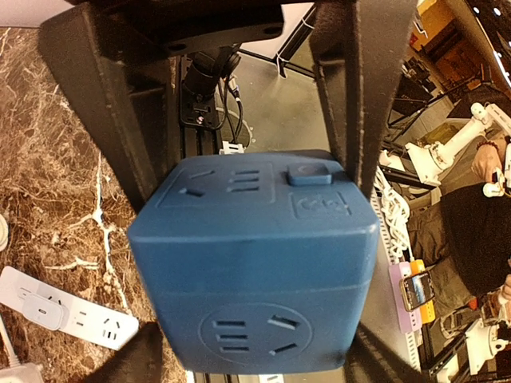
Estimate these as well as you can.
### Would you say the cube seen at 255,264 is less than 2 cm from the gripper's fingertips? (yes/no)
no

